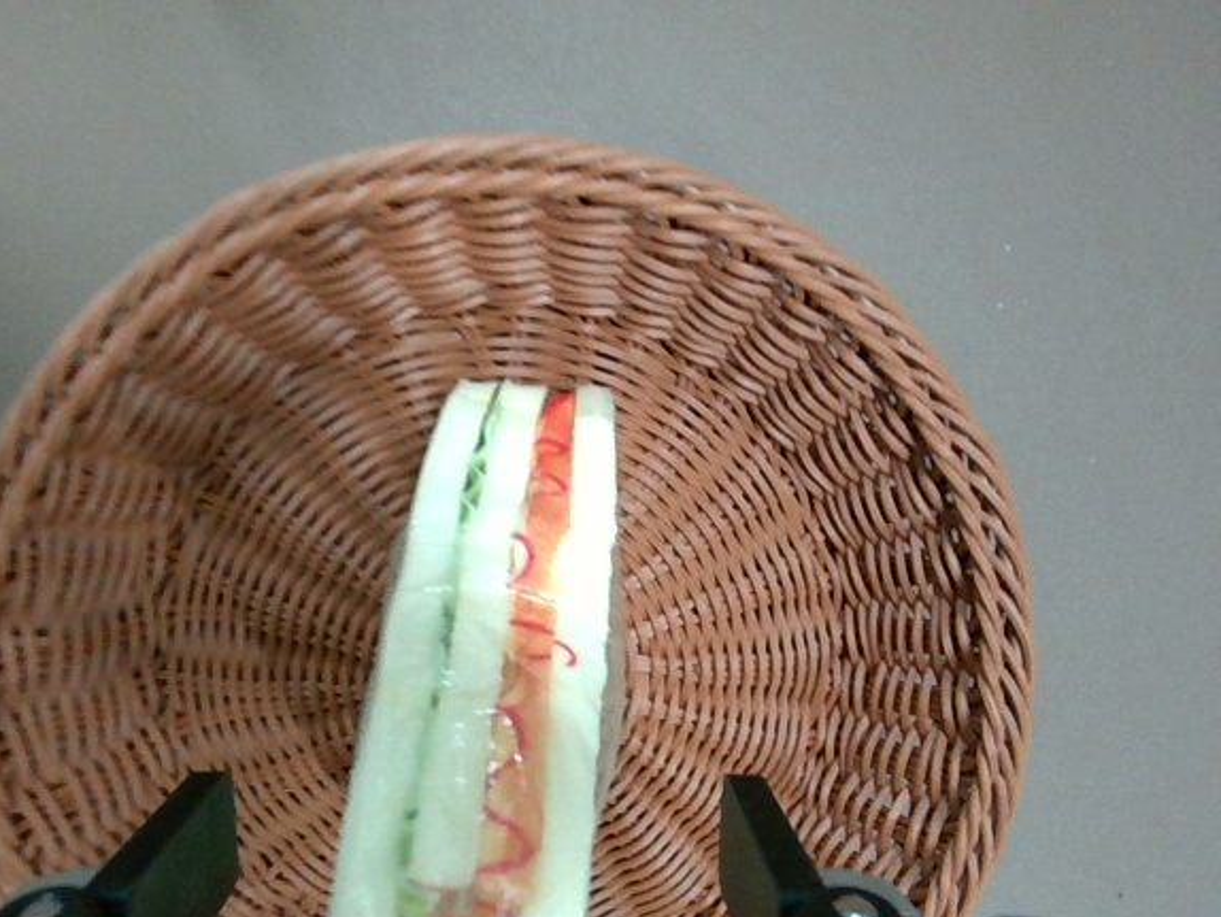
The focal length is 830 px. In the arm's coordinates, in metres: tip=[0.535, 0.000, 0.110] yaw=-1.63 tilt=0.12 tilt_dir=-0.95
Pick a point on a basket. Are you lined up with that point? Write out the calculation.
Basket: pixel (169, 573)
Spot straight below the gripper: (485, 785)
Offset right in the picture ≈ -0.095 m
Offset up in the picture ≈ 0.029 m
Picture right, in the arm's axes = (cos(yaw), sin(yaw)) = (cos(-1.63), sin(-1.63)) = (-0.059, -0.998)
Picture up, in the arm's axes = (-sin(yaw), cos(yaw)) = (0.998, -0.059)
Move = offset right · picture right + offset up · picture up = -0.095 · (-0.059, -0.998) + 0.029 · (0.998, -0.059) = (0.035, 0.093) m
Goal = tip + move = (0.535, 0.000) + (0.035, 0.093) = (0.570, 0.093) m
Distance to move = √(0.035² + 0.093²) = 0.099 m
Lined up (within 0.02 m)? 0.099 ≥ 0.02, so no
